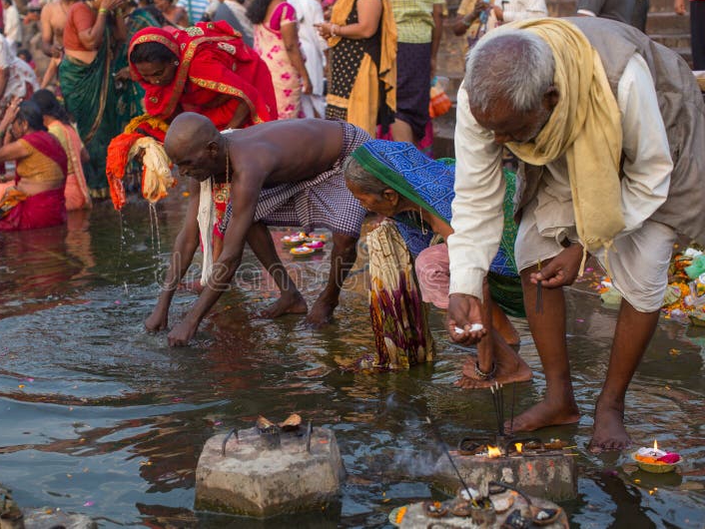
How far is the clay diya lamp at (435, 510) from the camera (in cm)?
265.0
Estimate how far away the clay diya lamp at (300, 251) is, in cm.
688.7
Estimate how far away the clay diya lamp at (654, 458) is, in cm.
322.7
